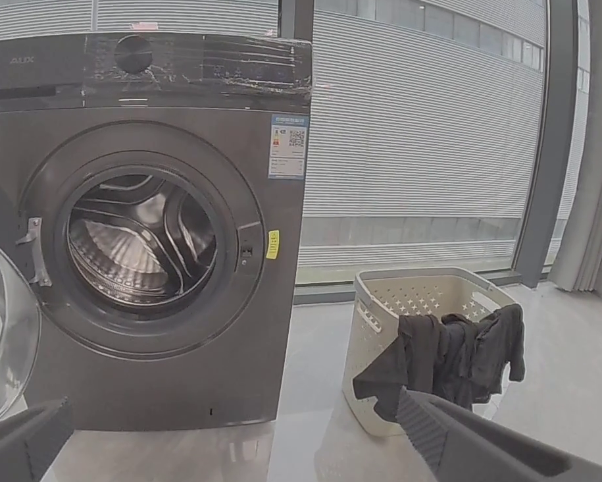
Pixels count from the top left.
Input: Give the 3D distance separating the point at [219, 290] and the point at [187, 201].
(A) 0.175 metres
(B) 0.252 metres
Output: A
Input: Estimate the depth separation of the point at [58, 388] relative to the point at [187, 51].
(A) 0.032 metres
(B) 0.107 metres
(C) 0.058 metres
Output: B
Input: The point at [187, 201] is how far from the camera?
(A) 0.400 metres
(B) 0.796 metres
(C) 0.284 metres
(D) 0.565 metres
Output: D
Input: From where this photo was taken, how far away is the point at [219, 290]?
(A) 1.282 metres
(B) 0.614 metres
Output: B
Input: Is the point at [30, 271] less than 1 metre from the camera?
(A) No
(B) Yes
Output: B
